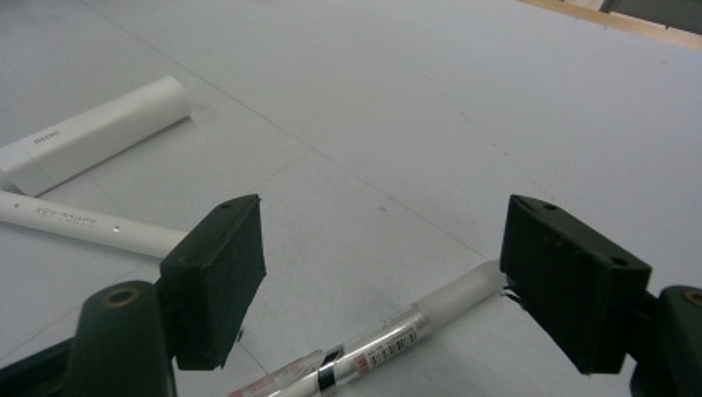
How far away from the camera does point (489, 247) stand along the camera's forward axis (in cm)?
16.1

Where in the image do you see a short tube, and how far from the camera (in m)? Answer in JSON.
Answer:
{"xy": [90, 134], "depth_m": 0.174}

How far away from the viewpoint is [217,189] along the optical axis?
0.178 m

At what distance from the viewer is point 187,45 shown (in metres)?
0.276

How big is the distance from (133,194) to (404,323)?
0.464 feet

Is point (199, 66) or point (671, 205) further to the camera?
point (199, 66)

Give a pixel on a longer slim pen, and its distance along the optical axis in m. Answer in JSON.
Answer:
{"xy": [90, 225], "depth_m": 0.145}

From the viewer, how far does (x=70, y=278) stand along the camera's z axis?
0.143m

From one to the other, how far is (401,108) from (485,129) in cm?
5.3

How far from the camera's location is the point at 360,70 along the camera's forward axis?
25.9cm

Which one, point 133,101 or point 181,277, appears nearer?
point 181,277

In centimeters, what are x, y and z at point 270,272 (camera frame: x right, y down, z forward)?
(-3.3, 3.1, 14.9)

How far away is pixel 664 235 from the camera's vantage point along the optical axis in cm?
16.8

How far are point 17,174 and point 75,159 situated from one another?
0.022 m

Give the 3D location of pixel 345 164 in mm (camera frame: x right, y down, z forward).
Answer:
(-3, -18, 193)

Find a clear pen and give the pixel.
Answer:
[398,339]

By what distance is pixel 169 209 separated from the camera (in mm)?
169

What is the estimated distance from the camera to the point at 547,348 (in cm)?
13.1

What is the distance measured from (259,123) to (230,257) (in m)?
0.152

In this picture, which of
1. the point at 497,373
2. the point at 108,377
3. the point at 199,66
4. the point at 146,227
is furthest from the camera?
the point at 199,66
